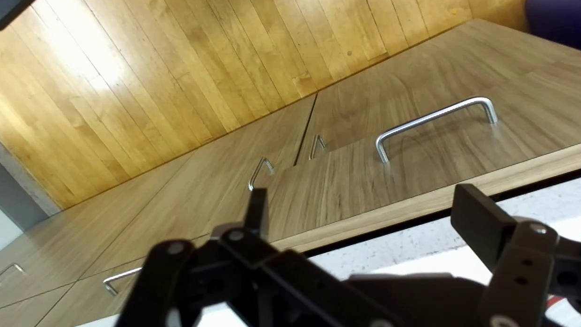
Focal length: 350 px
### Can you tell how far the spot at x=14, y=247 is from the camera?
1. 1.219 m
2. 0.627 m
1

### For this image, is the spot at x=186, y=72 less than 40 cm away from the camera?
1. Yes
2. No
2

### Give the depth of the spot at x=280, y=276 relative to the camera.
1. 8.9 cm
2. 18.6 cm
1

